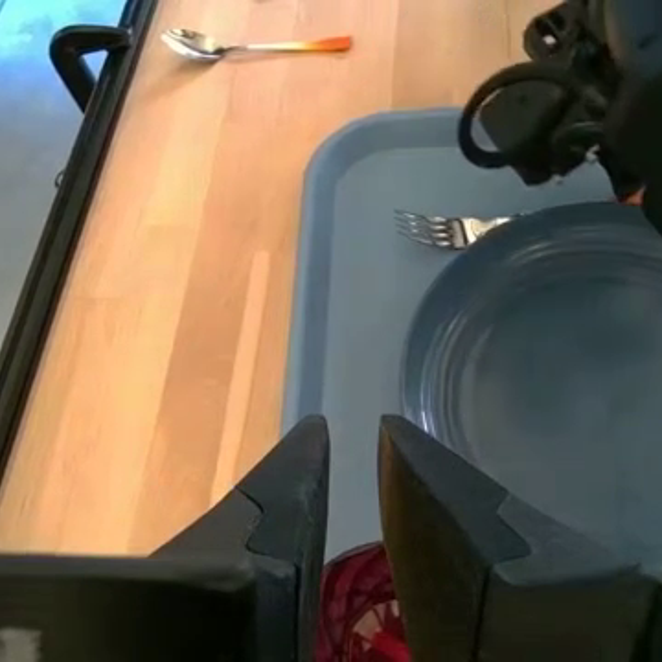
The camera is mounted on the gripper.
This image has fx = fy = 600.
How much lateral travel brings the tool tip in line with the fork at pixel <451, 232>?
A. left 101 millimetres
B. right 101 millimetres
B.
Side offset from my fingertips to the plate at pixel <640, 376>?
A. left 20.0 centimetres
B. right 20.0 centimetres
B.
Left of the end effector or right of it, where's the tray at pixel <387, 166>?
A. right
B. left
A.
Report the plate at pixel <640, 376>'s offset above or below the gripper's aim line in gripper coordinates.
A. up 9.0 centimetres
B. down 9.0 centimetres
B.
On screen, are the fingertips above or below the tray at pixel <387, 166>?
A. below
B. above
A.
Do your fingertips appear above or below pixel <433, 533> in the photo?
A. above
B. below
A.
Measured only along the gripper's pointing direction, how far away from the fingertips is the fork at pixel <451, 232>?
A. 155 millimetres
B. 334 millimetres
B.
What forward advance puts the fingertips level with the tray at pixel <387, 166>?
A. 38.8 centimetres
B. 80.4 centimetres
A.
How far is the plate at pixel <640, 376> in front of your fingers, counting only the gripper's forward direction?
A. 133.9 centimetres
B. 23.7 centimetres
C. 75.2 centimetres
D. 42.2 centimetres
B.
